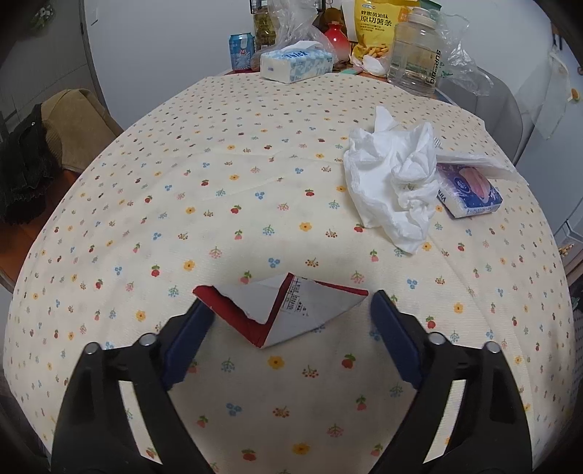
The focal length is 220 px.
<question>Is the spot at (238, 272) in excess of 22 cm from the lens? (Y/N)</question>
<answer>N</answer>
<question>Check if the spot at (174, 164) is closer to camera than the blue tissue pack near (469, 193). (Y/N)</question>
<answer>N</answer>
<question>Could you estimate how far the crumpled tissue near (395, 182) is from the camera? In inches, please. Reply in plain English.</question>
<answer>The camera is separated from the crumpled tissue near (395, 182) by 5.2 in.</answer>
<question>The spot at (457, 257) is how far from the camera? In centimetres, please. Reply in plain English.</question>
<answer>Looking through the camera, the spot at (457, 257) is about 13.4 cm away.</answer>
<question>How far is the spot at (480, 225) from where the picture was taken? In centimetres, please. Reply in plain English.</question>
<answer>The depth of the spot at (480, 225) is 15.3 cm.</answer>
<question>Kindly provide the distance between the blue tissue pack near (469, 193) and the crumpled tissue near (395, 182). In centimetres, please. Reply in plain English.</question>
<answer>Straight-line distance, the blue tissue pack near (469, 193) to the crumpled tissue near (395, 182): 9.2 cm.</answer>
